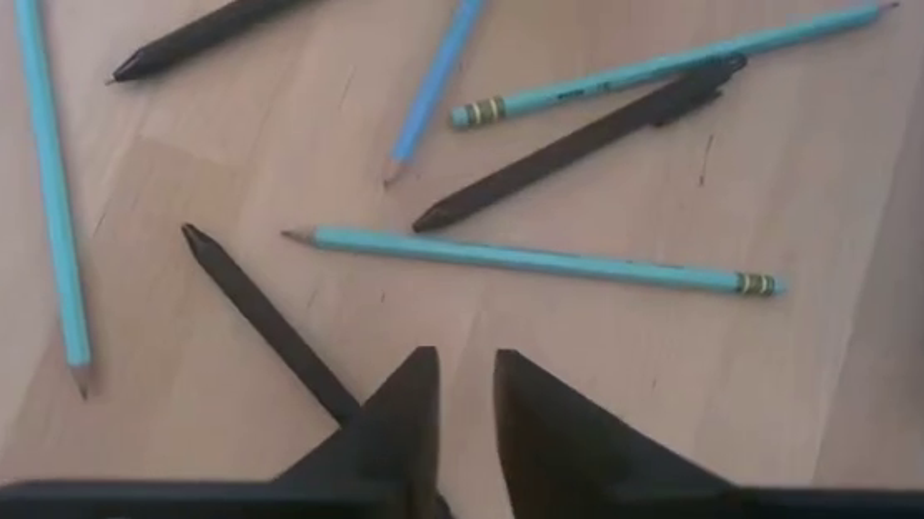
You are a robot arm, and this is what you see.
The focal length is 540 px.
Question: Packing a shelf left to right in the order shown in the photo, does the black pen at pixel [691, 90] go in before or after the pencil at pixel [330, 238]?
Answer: After

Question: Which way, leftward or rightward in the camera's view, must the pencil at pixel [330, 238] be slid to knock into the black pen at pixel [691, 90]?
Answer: Rightward

